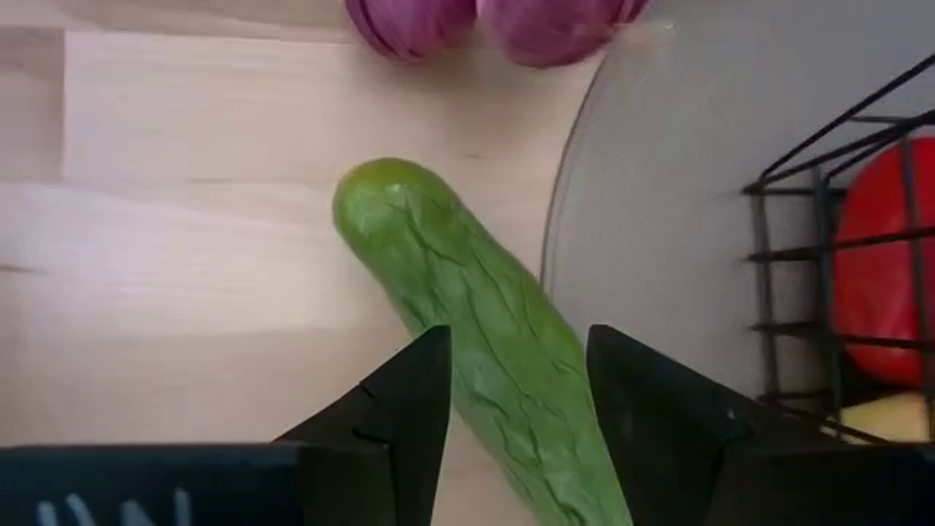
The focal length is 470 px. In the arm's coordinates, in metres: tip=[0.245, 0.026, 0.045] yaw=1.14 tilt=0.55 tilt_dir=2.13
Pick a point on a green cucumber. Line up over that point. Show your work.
Green cucumber: pixel (456, 282)
Where the gripper would land: (487, 344)
Error right in the picture ≈ -0.008 m
Error up in the picture ≈ 0.016 m
Picture right, in the arm's axes = (cos(yaw), sin(yaw)) = (cos(1.14), sin(1.14)) = (0.418, 0.909)
Picture up, in the arm's axes = (-sin(yaw), cos(yaw)) = (-0.909, 0.418)
Move = error right · picture right + error up · picture up = -0.008 · (0.418, 0.909) + 0.016 · (-0.909, 0.418) = (-0.018, -0.001) m
Goal = tip + move = (0.245, 0.026) + (-0.018, -0.001) = (0.227, 0.025) m
Distance to move = √((-0.018)² + (-0.001)²) = 0.018 m
Lined up before moving (within 0.02 m)? 0.018 < 0.02, so yes
